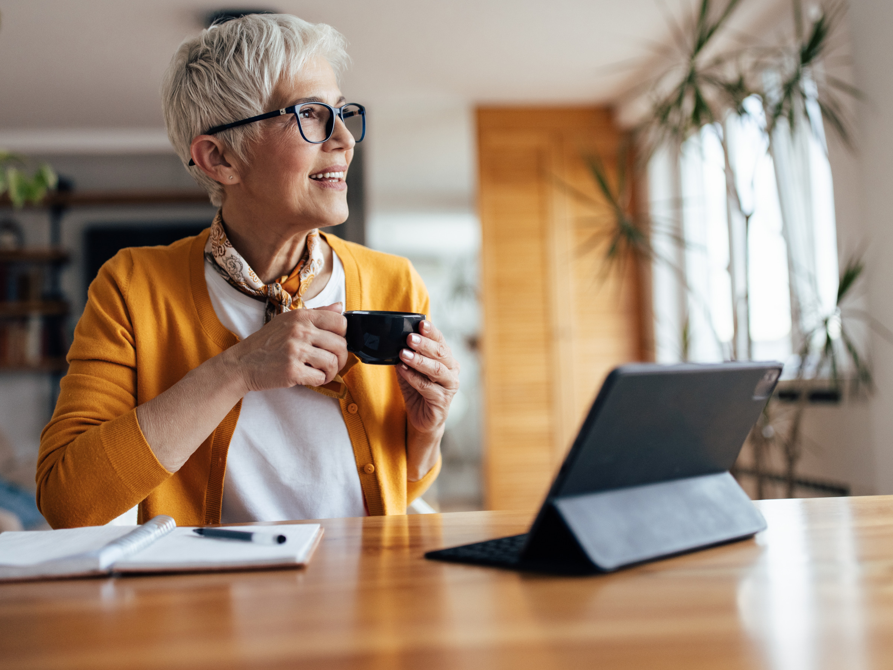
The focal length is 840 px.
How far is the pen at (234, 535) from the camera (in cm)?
79.0
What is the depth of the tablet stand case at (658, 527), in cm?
70.6
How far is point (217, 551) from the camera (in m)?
0.729
